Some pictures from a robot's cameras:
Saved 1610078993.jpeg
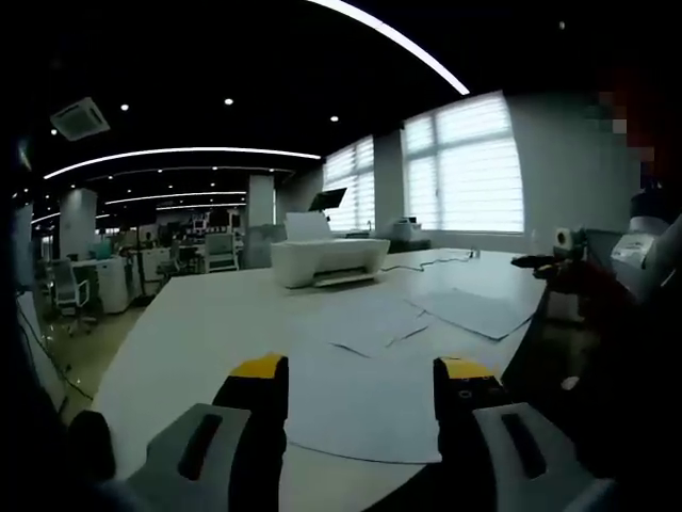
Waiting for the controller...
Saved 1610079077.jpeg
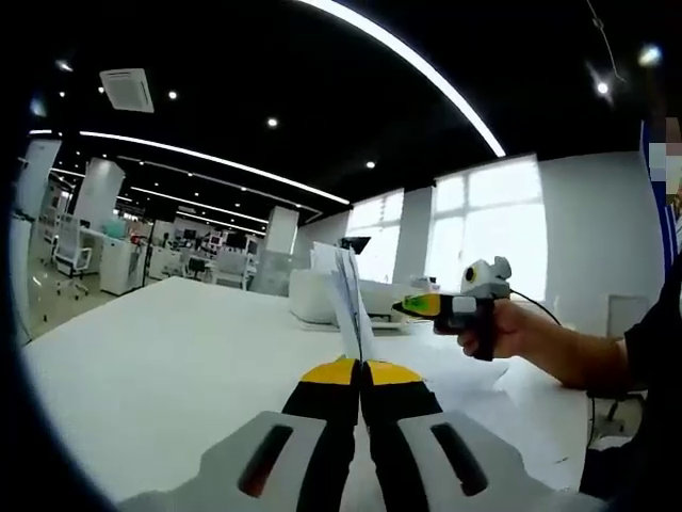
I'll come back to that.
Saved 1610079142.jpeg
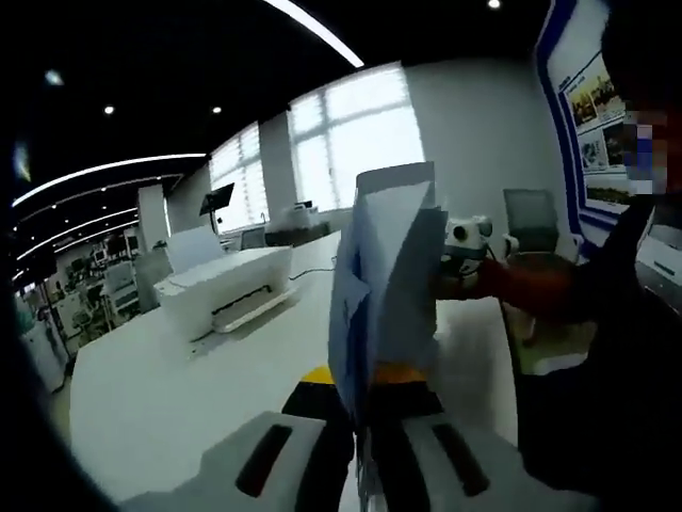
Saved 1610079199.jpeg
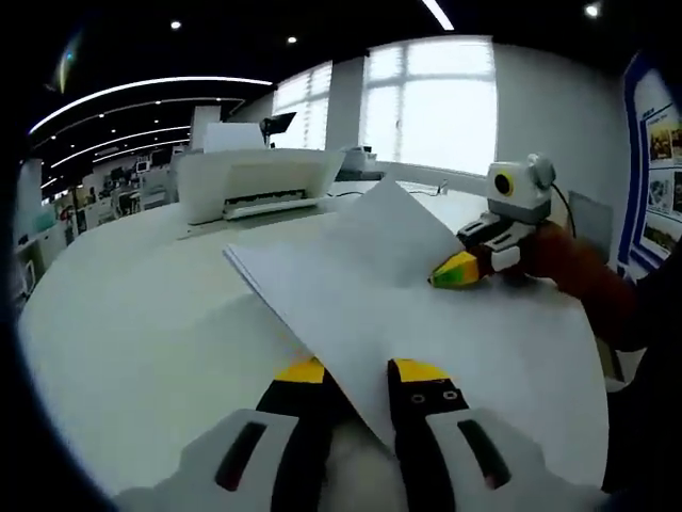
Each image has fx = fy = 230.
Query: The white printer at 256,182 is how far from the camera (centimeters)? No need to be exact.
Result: 47 centimetres.
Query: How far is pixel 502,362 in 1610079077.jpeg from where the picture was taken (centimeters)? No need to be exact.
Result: 38 centimetres.
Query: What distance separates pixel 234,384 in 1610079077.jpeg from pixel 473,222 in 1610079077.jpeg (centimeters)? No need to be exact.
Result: 305 centimetres.
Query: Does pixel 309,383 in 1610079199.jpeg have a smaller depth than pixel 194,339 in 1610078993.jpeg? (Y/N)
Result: Y.
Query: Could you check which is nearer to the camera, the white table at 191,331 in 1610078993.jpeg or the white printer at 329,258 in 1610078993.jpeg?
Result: The white table.
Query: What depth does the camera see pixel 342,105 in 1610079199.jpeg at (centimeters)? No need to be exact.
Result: 269 centimetres.
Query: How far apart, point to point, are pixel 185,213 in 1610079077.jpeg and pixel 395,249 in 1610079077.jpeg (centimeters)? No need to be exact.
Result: 599 centimetres.
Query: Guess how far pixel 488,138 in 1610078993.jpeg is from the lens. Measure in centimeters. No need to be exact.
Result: 208 centimetres.
